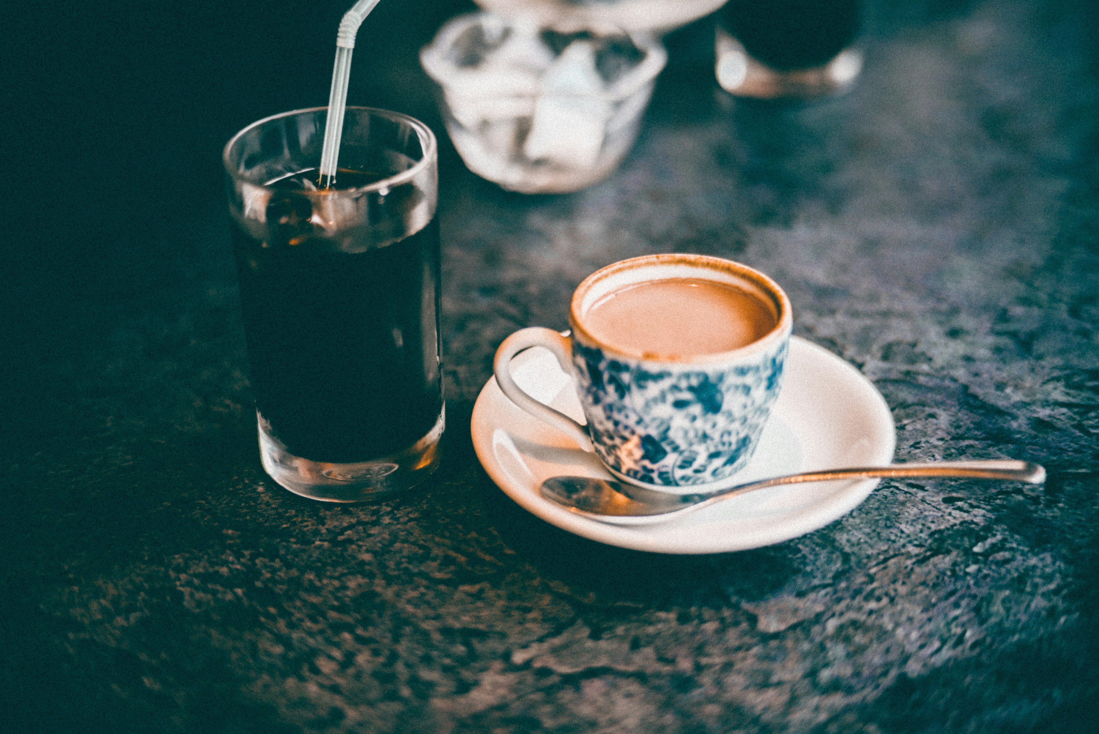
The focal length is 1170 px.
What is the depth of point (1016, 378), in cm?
38.3
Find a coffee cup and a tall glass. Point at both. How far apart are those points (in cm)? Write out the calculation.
Coffee cup: pixel (667, 367), depth ≈ 30.0 cm
Tall glass: pixel (342, 301), depth ≈ 30.8 cm
Offset across the image ≈ 8.7 cm
Depth offset = 30.8 - 30.0 = 0.8 cm
Straight-line distance = sqrt(offset across the image^2 + depth offset^2) = sqrt(8.7^2 + 0.8^2) = 8.7 cm
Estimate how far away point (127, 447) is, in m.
0.356
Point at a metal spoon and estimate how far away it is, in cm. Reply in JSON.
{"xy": [669, 503], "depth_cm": 31.7}
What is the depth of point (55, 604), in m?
0.305
